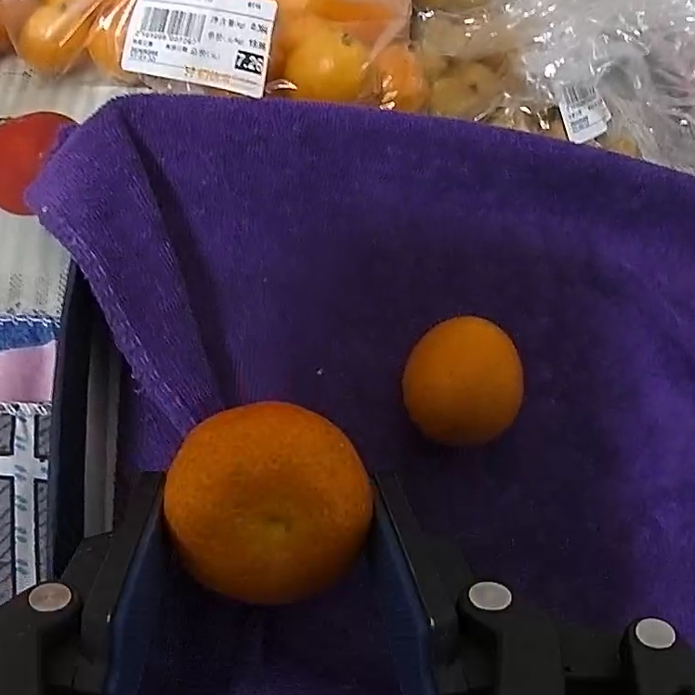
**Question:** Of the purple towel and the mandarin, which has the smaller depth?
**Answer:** Should be the mandarin.

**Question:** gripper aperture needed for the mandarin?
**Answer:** About 1.5 inches across.

